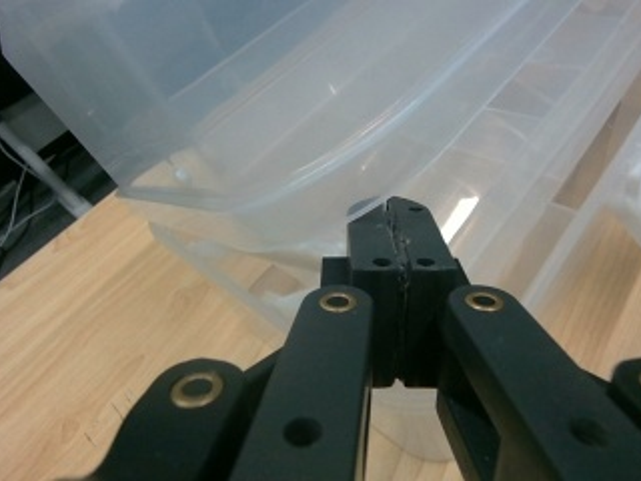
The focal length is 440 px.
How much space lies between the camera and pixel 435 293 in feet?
0.281

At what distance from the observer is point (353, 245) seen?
0.320ft

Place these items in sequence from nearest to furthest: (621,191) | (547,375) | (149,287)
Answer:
(547,375)
(621,191)
(149,287)

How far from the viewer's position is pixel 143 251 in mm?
367

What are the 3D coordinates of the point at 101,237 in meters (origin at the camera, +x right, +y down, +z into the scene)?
(-0.191, -0.003, 0.395)

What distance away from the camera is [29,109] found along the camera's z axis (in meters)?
1.419

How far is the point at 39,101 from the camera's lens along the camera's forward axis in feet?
4.693

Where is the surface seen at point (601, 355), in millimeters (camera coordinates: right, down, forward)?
(146, 60, 214)

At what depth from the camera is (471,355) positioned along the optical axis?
65mm

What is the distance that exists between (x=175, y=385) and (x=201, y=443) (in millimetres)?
12

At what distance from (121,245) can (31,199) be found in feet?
5.527

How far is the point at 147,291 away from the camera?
335mm

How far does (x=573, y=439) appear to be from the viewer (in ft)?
0.152

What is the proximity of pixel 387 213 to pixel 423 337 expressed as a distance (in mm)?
44

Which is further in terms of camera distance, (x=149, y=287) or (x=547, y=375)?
(x=149, y=287)

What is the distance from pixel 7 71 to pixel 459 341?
1.924m

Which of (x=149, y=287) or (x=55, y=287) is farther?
(x=55, y=287)

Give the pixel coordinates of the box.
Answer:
(329,99)
